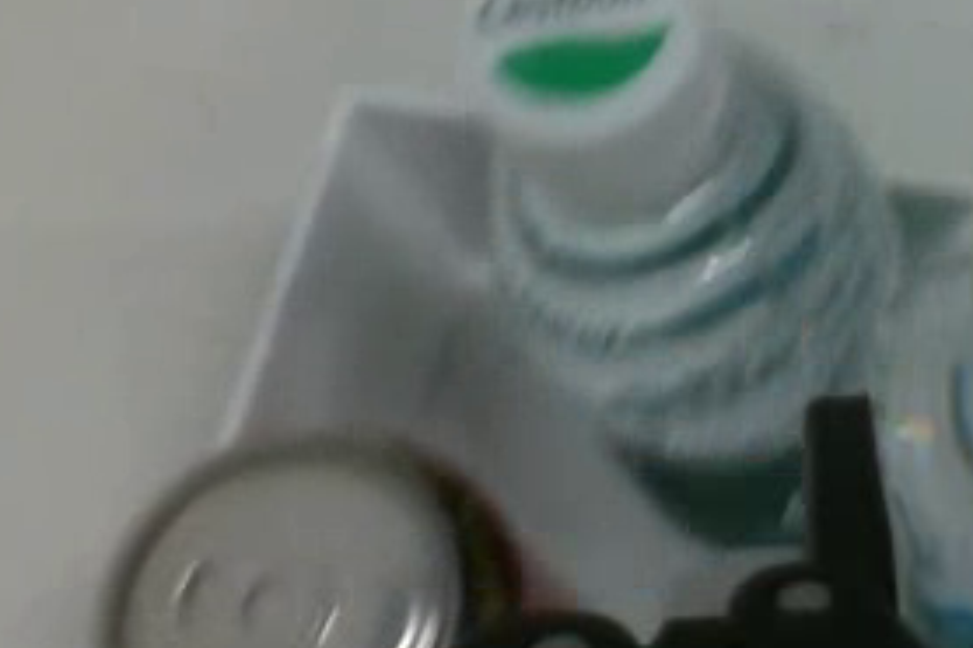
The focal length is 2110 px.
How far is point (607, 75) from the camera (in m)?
0.262
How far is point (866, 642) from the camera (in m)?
0.138
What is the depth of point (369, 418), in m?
0.425
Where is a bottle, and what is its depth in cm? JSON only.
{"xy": [687, 218], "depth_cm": 28.1}
